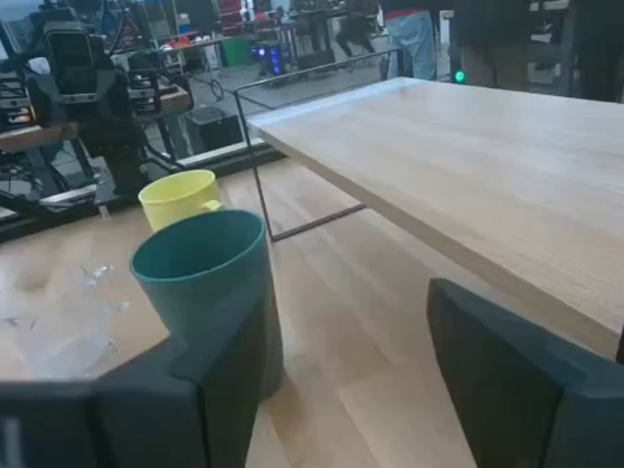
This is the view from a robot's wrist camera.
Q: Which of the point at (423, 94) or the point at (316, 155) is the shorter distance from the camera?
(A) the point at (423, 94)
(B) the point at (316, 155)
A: B
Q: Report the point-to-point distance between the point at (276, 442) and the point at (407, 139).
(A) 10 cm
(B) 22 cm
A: B
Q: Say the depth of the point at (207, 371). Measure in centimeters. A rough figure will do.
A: 6 cm
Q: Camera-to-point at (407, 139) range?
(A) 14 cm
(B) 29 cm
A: B
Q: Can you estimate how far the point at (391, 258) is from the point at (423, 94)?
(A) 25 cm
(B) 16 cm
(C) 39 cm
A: B
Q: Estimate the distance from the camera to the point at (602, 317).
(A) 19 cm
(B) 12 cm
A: B
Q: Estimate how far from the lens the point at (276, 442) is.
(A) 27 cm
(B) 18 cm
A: A
